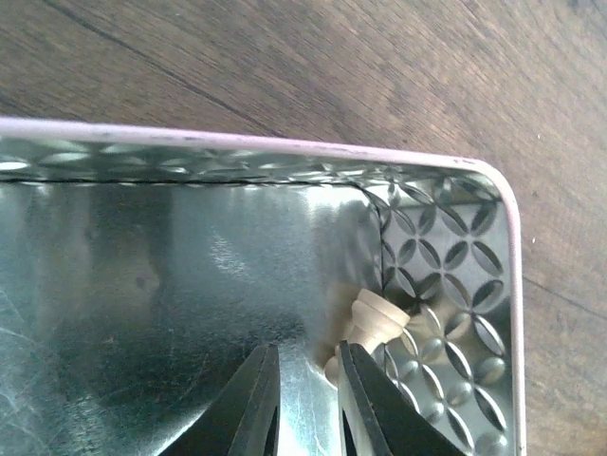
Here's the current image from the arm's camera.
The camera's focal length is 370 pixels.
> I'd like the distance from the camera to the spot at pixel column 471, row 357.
It's 90 millimeters away.
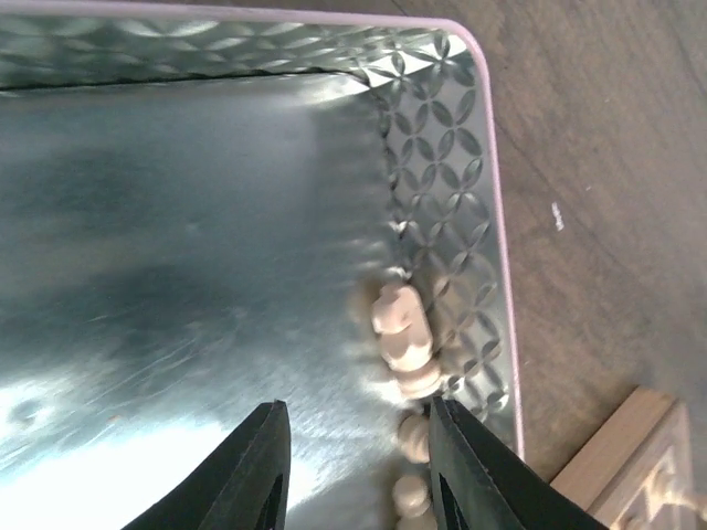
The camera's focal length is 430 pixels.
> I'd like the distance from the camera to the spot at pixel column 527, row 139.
It's 191 millimeters away.
